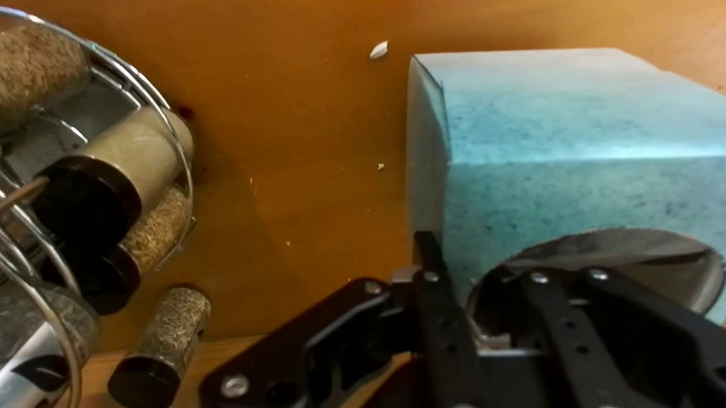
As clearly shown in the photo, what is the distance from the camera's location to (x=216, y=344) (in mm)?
377

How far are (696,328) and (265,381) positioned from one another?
103 mm

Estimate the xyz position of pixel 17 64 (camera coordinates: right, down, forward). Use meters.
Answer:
(-0.155, -0.063, 0.186)

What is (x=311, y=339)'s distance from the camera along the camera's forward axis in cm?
9.8

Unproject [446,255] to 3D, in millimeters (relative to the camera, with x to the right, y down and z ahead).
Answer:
(27, 16, 138)

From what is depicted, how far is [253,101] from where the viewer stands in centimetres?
26.8

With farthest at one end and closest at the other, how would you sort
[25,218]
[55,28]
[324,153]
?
[324,153] → [55,28] → [25,218]

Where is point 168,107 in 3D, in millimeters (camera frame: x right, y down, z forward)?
(-117, -59, 247)

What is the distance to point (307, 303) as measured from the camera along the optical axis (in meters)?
0.357

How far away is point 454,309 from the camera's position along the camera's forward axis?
103 mm

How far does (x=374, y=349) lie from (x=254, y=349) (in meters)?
0.040

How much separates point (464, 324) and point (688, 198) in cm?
8.4

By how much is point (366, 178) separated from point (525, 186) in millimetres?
177

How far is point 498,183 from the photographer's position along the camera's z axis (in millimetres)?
124

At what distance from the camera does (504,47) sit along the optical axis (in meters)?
0.251

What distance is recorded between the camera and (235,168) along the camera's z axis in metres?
0.293

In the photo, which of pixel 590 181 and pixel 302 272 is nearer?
pixel 590 181

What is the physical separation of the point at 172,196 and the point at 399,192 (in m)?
0.149

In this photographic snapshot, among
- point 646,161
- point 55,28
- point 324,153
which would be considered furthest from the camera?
point 324,153

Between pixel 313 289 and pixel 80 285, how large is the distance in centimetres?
18.7

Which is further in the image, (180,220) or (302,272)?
(302,272)

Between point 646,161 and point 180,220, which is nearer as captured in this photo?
point 646,161

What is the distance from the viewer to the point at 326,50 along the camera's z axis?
0.827 ft
